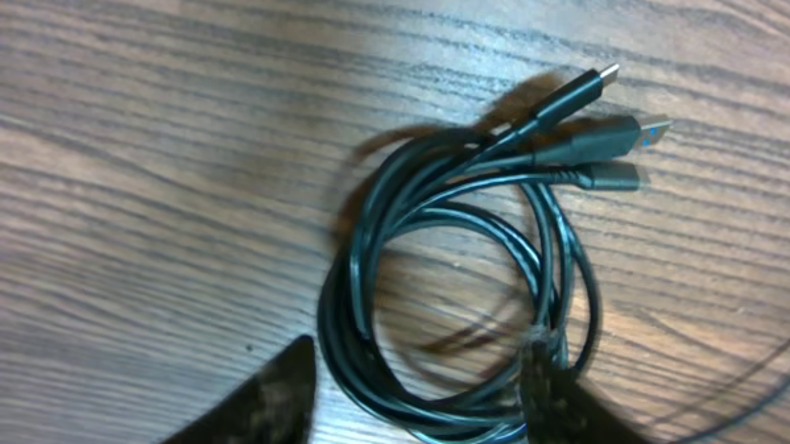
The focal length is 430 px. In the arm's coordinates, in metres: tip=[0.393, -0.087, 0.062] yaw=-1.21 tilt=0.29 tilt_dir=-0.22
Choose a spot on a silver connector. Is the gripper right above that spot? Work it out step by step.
Silver connector: at (611, 73)
Going straight down, the gripper lands at: (391, 259)
Error right in the picture ≈ 0.081 m
Error up in the picture ≈ 0.069 m
Picture right, in the arm's axes = (cos(yaw), sin(yaw)) = (cos(-1.21), sin(-1.21)) = (0.353, -0.936)
Picture up, in the arm's axes = (-sin(yaw), cos(yaw)) = (0.936, 0.353)
Move = error right * picture right + error up * picture up = 0.081 * (0.353, -0.936) + 0.069 * (0.936, 0.353) = (0.093, -0.051) m
Target = tip + move = (0.393, -0.087) + (0.093, -0.051) = (0.486, -0.138) m
Length of the move = sqrt(0.093^2 + (-0.051)^2) = 0.106 m
Lined up (within 0.02 m)? 0.106 >= 0.02, so no
